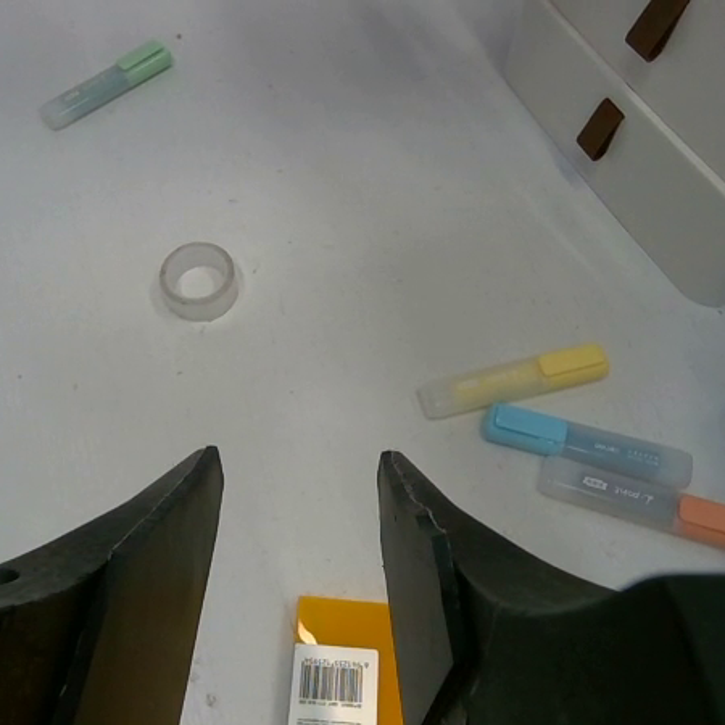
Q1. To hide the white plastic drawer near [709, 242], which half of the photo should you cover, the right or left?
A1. right

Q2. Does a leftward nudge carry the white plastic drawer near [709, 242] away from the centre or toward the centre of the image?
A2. toward the centre

